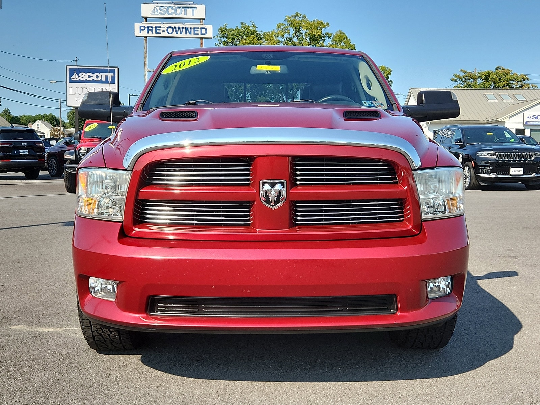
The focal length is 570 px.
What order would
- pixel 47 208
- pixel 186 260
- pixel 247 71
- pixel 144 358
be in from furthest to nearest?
pixel 47 208
pixel 247 71
pixel 144 358
pixel 186 260

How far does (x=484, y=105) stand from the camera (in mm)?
52062

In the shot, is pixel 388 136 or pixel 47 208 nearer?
pixel 388 136

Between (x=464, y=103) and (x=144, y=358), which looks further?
(x=464, y=103)

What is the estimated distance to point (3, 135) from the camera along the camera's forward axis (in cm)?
2038

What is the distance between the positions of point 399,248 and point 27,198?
12.3 metres

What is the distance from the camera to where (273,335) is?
11.5 feet

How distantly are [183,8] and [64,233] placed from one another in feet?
112

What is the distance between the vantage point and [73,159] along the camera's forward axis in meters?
15.5

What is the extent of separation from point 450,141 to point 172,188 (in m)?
15.3

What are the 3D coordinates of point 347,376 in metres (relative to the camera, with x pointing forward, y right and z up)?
(2.90, 0.39, -0.88)

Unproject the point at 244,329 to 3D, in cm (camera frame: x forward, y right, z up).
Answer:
(258, -12, -57)

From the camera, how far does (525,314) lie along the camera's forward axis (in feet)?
13.2

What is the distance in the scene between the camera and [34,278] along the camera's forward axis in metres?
5.08

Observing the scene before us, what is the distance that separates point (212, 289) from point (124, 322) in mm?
458

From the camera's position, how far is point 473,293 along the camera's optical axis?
181 inches

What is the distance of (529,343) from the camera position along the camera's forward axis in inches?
135

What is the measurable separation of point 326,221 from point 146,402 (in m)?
1.17

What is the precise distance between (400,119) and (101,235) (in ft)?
5.64

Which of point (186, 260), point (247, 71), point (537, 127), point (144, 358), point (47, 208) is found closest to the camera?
point (186, 260)

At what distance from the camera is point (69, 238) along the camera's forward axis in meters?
7.32

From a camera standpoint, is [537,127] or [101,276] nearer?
[101,276]

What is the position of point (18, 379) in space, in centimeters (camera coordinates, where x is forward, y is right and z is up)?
(286, -126, -89)
